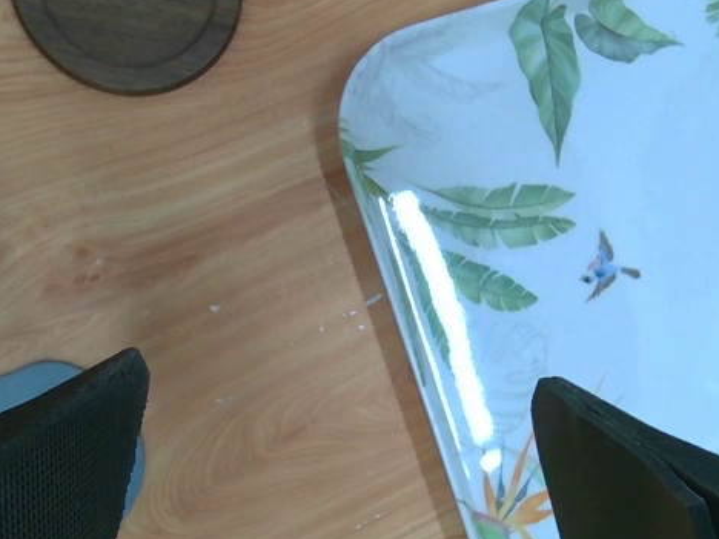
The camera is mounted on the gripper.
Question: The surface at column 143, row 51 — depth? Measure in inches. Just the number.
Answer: 10.5

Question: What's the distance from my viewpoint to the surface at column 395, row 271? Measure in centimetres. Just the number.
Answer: 29.5

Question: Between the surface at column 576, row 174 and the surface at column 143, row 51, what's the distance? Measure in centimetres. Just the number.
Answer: 20.0

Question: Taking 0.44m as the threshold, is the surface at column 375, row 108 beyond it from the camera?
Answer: no

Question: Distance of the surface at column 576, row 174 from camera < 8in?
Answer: no

